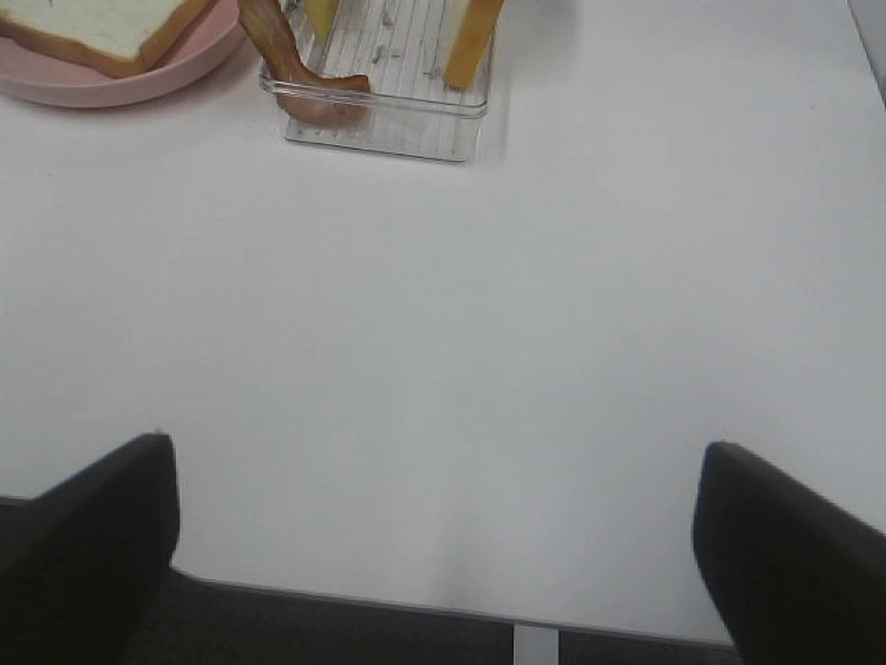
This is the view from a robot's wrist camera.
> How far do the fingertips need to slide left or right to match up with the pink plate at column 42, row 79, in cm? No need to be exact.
Left 24 cm
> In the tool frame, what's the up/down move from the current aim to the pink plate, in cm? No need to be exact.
Up 5 cm
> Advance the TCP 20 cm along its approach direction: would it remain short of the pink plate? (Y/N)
Y
